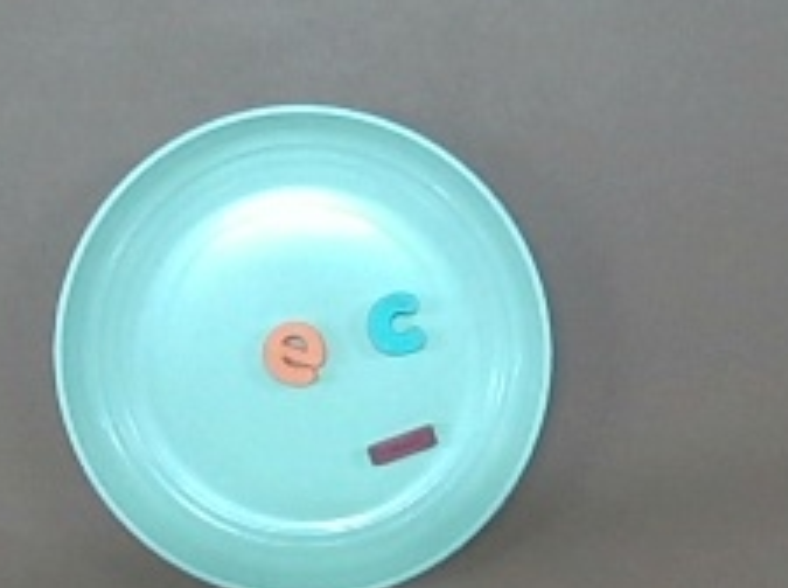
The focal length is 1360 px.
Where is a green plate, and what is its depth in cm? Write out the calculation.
Position in the image: (302, 313)
Edges: (82, 464), (524, 243)
Size in the image = √((524 - 82)² + (464 - 243)²) = 494 px
Real size ≈ 19.6 cm
Distance from the camera = focal length · real size / size in the image = 1360 · 19.6 / 494 = 54.0 cm
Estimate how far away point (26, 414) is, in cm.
56.5
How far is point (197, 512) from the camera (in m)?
0.560
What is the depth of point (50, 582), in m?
0.574
